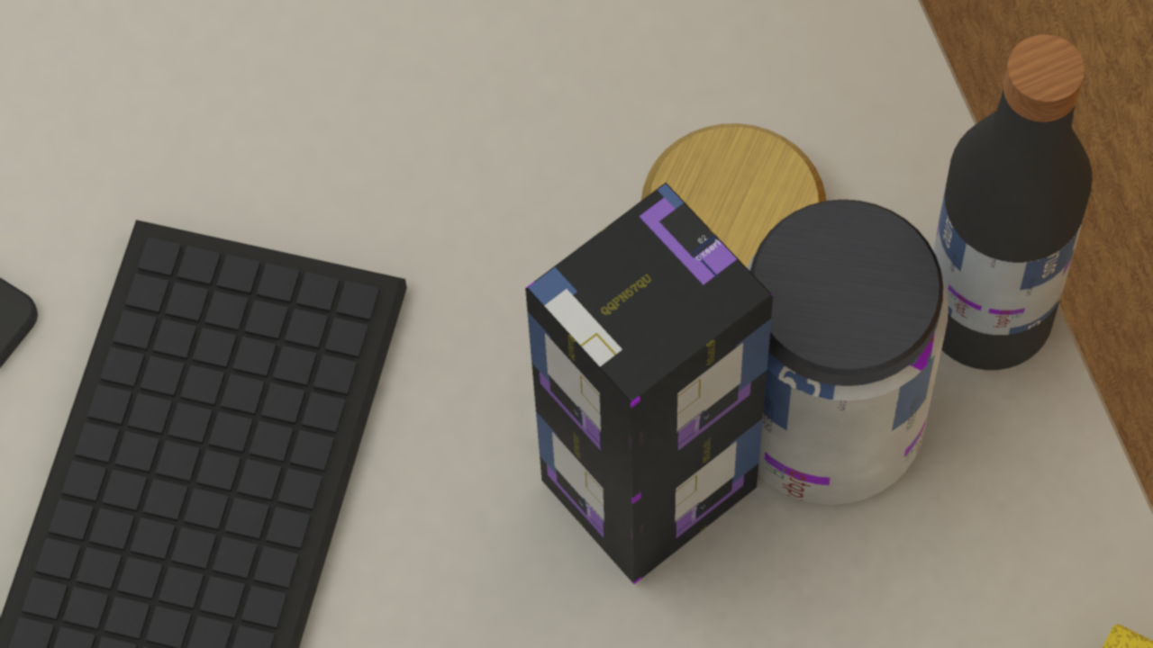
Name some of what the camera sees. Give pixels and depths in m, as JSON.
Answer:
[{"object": "box", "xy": [649, 380], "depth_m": 1.215}]

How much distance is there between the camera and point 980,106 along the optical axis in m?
1.917

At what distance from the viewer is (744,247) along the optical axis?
1.429 meters

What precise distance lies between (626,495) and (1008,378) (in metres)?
0.223

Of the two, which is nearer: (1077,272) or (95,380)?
(95,380)

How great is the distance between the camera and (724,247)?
1.238 m

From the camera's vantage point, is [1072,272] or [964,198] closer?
[964,198]

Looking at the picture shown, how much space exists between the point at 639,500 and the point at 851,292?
12.4cm

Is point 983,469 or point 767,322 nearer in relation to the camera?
point 767,322

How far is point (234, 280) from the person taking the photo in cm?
144.8

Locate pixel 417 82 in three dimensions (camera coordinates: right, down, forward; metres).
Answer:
(-0.076, -0.115, 1.508)

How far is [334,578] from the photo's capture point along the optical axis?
1406mm

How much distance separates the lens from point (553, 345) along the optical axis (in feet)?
4.110

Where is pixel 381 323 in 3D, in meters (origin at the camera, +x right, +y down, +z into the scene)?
(-0.089, 0.000, 1.441)

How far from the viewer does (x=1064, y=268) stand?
1.367 m

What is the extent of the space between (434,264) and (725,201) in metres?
0.140

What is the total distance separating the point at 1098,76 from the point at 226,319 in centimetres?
50.9

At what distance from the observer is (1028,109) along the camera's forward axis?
4.084 feet
